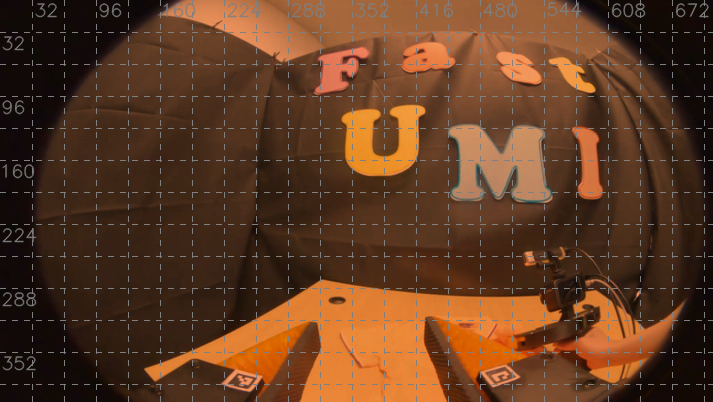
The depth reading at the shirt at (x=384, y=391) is 10 inches.
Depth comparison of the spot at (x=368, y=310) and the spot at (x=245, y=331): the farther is the spot at (x=368, y=310).
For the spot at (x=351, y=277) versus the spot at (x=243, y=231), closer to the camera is the spot at (x=351, y=277).
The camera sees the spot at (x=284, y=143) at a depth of 44 inches.
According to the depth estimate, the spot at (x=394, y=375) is 12 inches from the camera.
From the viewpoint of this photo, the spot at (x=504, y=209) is 26 inches away.
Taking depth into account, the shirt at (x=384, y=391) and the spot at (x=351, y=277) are 25 inches apart.
